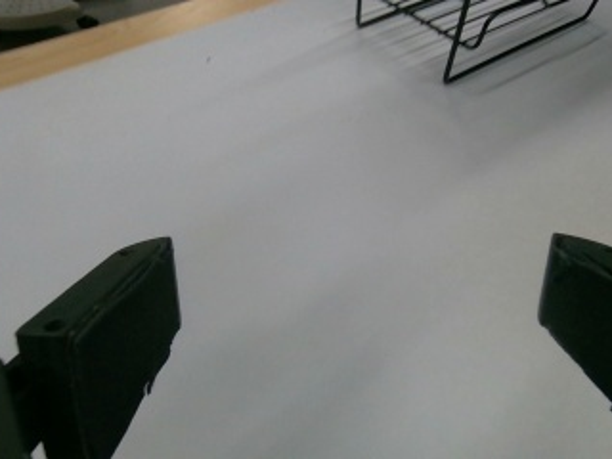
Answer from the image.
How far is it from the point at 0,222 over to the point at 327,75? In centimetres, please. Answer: 23.8 centimetres
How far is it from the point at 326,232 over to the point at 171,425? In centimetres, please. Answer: 11.9 centimetres
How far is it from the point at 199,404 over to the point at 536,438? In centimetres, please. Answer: 14.0 centimetres
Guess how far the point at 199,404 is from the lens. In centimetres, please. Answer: 17.6 centimetres
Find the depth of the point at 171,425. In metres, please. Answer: 0.170 metres
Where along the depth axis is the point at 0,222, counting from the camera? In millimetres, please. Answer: 234 millimetres
